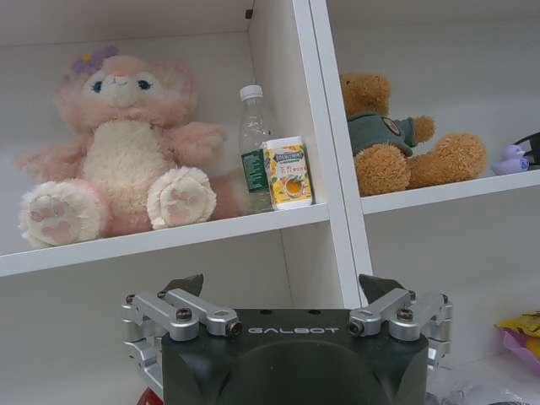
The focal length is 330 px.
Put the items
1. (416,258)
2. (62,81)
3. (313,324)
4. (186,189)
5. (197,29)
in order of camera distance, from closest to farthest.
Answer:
(313,324) → (186,189) → (62,81) → (197,29) → (416,258)

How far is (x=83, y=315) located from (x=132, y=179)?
265 millimetres

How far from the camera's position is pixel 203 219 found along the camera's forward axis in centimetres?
35.3

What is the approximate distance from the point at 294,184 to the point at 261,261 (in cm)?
23.3

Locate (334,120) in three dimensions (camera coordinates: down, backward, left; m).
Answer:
(-0.089, -0.348, -0.072)

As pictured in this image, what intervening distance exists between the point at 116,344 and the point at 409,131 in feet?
1.893

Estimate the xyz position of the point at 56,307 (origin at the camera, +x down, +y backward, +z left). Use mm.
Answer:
(158, -500, 322)

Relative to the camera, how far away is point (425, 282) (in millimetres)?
620

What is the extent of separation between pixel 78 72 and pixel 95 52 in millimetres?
35

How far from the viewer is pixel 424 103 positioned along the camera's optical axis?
25.16 inches

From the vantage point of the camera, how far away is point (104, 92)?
41.5cm

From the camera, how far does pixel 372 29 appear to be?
2.060 feet

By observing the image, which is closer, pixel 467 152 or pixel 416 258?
pixel 467 152

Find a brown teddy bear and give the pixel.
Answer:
(396, 139)

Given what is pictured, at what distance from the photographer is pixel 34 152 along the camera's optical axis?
0.392 m

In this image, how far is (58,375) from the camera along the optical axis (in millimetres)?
495

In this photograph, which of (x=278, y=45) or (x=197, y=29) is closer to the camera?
(x=278, y=45)

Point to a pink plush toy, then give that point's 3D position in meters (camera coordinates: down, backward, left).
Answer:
(119, 152), at (-0.064, -0.401, 0.179)

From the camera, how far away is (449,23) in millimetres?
661
